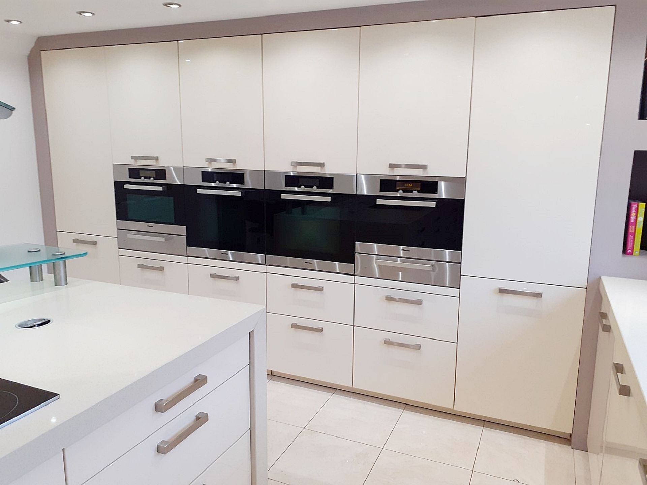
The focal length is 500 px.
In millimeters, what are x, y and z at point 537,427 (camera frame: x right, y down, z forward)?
(1120, 968, 2609)

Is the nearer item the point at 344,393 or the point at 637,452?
the point at 637,452

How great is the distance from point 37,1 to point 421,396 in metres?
2.93

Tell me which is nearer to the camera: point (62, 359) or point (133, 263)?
point (62, 359)

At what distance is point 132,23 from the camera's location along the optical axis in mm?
2996

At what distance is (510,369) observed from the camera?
2594 millimetres

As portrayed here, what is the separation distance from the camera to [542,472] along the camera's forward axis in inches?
92.7

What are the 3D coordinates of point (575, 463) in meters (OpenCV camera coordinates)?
(1.22, 1.07, 2.41)

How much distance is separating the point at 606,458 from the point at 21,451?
1837mm

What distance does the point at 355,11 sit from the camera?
2596mm

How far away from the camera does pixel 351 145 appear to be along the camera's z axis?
2729 mm

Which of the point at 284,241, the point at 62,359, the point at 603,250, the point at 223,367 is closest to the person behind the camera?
the point at 62,359

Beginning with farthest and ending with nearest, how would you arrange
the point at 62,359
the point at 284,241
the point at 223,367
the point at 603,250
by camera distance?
1. the point at 284,241
2. the point at 603,250
3. the point at 223,367
4. the point at 62,359

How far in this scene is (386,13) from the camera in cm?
254

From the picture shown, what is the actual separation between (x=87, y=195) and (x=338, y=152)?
6.30ft

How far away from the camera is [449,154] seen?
8.30 feet

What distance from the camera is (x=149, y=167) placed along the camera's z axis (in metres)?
3.28

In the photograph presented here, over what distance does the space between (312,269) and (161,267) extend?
3.63ft

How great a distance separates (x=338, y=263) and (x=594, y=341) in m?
1.36

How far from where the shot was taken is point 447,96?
2486 mm

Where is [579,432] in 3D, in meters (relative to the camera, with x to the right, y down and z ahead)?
(1.29, 0.96, 2.51)

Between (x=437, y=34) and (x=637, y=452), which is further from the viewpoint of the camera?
(x=437, y=34)

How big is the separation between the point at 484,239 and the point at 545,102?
27.9 inches
